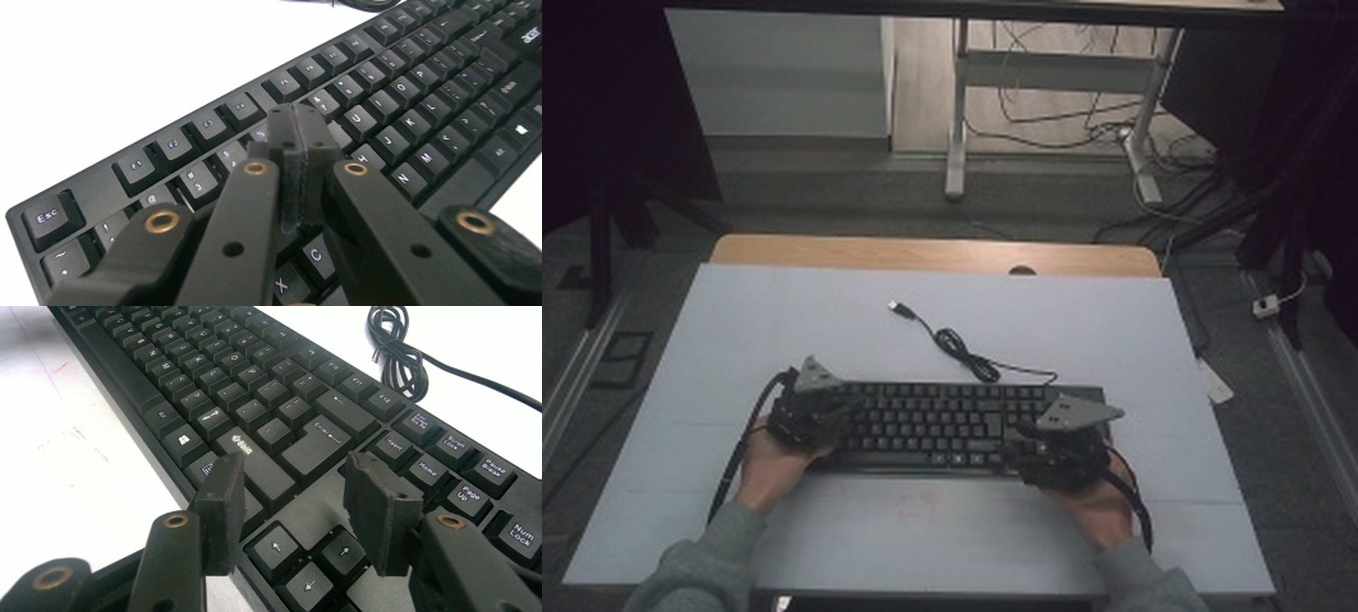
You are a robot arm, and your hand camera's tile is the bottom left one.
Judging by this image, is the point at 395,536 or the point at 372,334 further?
the point at 372,334

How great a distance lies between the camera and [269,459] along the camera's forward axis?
13.4cm

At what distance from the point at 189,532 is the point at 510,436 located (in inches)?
7.71

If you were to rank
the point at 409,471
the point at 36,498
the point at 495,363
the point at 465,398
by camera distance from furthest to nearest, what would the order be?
the point at 495,363, the point at 465,398, the point at 36,498, the point at 409,471

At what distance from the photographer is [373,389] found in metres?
0.160

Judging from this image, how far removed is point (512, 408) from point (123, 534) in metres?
0.244

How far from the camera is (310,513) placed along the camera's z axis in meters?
0.121

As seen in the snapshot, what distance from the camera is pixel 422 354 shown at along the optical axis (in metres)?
0.173

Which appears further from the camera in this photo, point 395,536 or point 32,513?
point 32,513

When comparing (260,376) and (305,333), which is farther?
(305,333)

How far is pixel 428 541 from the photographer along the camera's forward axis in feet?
0.207

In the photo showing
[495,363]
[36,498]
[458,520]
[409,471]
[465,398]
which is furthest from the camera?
[495,363]

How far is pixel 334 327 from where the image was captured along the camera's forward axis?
0.237 metres

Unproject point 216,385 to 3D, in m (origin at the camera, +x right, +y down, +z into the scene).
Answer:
(-0.032, -0.043, 0.165)

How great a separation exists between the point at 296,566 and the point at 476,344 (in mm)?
232

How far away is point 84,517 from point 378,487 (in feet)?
0.466

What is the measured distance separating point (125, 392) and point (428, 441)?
0.570 feet

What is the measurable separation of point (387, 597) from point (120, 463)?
0.491 ft

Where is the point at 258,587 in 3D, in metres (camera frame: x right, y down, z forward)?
(-0.004, 0.049, 0.106)

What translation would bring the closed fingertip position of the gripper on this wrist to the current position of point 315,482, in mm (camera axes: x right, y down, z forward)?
(12, 5, 17)

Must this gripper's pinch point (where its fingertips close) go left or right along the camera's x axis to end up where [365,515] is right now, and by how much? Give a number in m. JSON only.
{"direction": "right", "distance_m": 0.019}

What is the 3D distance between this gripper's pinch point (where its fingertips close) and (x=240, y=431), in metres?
0.045

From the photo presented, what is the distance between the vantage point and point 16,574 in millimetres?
124

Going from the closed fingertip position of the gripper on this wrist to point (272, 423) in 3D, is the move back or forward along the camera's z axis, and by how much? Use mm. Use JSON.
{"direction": "forward", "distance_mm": 33}

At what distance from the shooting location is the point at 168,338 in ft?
0.639

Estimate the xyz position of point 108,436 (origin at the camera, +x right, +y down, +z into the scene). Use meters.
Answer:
(-0.101, -0.014, 0.171)

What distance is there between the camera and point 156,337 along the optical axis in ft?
0.652
